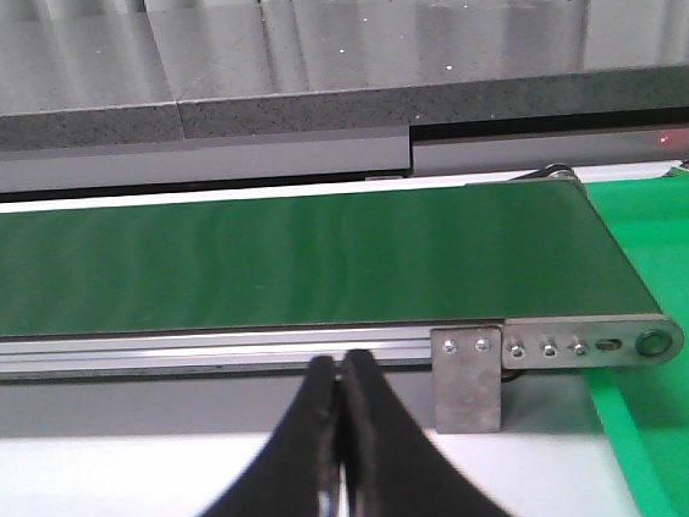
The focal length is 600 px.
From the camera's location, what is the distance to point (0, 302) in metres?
0.353

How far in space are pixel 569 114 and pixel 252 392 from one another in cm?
38.2

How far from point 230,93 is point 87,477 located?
0.372m

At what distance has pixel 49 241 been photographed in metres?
0.411

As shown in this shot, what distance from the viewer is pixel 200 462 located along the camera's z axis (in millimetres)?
336

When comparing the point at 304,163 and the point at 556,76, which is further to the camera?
the point at 304,163

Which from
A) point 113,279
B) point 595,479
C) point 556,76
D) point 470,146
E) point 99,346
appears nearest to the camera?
point 595,479

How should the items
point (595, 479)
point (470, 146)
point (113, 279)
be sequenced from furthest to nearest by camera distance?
point (470, 146) > point (113, 279) > point (595, 479)

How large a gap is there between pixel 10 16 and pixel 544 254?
1.118 m

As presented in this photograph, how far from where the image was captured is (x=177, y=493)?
1.052 feet

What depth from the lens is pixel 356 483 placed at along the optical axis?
0.292ft

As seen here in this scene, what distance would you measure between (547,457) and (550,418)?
0.084 feet

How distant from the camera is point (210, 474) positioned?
1.078ft

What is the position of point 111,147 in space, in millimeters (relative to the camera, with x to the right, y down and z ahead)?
(-235, -112, 603)

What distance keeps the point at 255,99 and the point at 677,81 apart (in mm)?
379

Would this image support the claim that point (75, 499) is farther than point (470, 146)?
No

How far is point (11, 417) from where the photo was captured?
1.248 ft

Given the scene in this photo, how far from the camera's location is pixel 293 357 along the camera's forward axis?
0.314m

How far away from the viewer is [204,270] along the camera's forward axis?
359mm

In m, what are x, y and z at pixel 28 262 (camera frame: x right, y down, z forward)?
(-0.205, 0.002, 0.391)

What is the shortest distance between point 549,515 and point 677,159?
428 millimetres

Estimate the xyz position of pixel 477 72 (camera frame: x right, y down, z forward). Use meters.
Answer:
(0.125, -0.176, 0.561)

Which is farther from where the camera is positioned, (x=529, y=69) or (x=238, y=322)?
(x=529, y=69)
